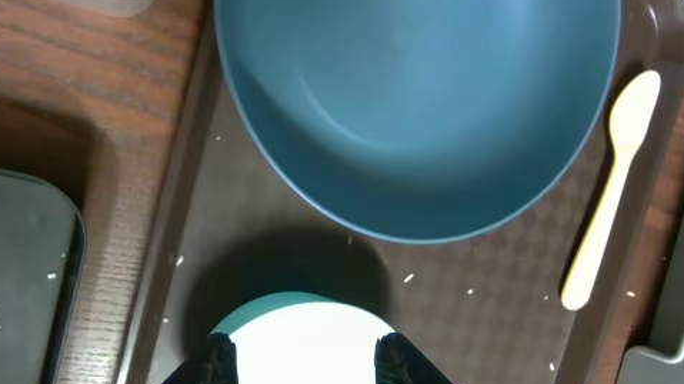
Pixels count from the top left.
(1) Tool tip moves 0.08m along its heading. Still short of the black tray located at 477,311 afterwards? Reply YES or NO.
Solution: YES
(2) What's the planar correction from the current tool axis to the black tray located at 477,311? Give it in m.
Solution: right 0.111m, down 0.123m
